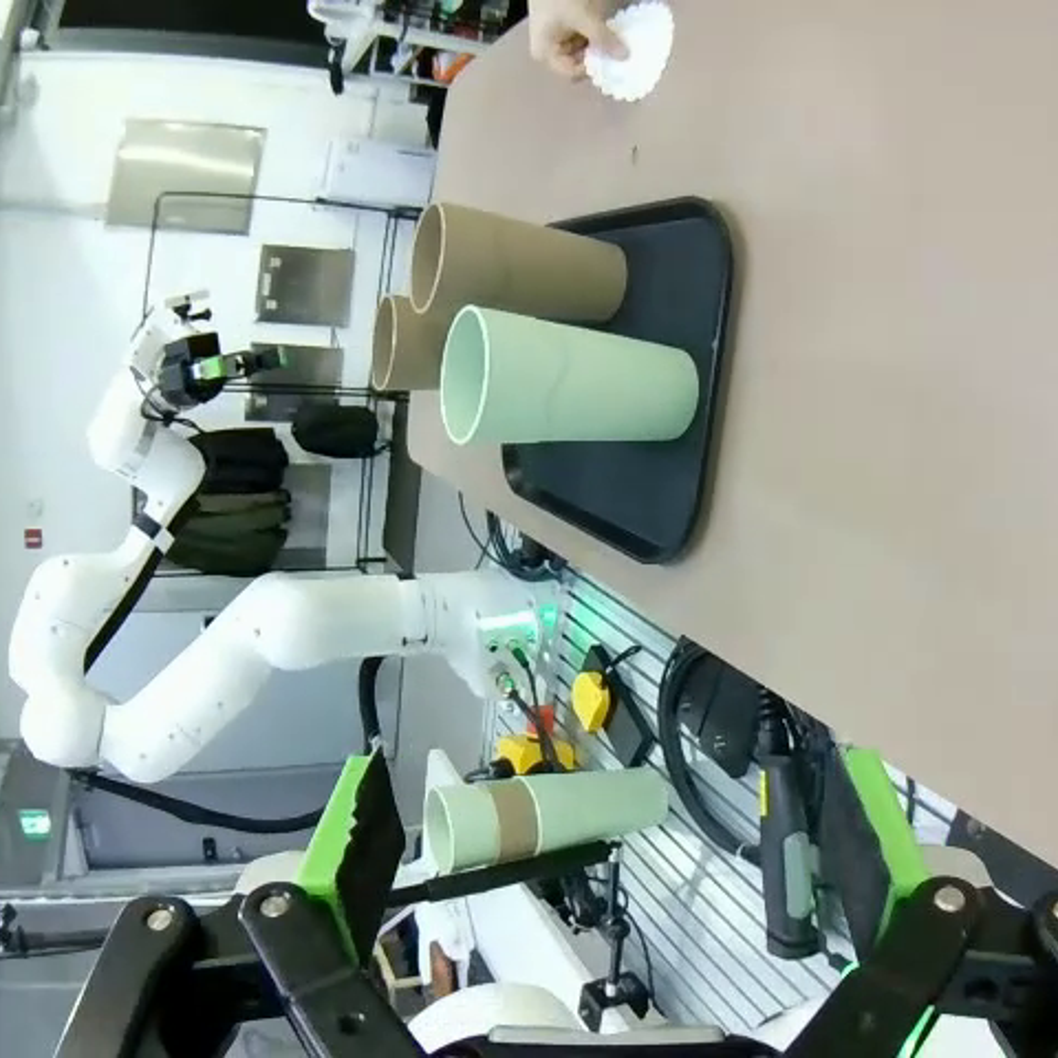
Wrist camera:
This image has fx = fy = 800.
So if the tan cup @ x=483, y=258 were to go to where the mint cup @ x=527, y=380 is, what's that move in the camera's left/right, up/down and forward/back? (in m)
right: 0.041 m; down: 0.112 m; back: 0.088 m
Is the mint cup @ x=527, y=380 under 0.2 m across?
yes
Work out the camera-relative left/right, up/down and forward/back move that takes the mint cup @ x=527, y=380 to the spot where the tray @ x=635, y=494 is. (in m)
right: 0.071 m; down: 0.057 m; forward: 0.149 m
